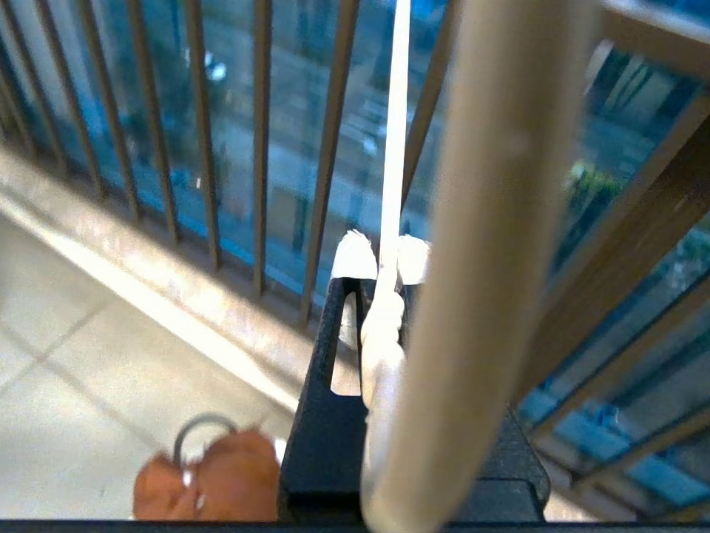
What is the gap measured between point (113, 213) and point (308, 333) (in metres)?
0.642

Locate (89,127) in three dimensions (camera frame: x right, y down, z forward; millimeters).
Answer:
(-632, -330, 1109)

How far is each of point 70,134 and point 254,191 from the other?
2.063 ft

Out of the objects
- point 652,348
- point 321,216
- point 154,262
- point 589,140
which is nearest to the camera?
point 589,140

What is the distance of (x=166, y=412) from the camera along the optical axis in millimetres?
1250

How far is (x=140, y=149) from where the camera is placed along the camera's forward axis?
41.85 inches

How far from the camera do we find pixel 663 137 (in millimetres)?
494

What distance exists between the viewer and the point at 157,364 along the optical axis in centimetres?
132.9

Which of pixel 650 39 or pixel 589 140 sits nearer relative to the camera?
pixel 650 39

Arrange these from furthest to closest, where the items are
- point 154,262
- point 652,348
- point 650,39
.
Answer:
point 154,262
point 652,348
point 650,39

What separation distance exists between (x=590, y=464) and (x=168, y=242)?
1.069m

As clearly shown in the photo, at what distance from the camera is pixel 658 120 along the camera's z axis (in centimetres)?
49.3

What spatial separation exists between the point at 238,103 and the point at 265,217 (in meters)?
0.235

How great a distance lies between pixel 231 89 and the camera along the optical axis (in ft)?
2.584

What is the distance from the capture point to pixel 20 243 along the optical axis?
4.981 ft

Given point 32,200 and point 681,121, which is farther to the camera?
point 32,200

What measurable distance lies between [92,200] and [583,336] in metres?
1.236

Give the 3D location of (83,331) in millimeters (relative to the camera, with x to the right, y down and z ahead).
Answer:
(-798, 191, 1366)

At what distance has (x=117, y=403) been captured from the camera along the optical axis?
1.252m

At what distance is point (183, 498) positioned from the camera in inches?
27.97

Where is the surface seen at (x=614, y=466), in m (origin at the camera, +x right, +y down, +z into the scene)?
(0.453, 0.348, 0.830)

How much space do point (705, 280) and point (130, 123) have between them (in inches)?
41.61
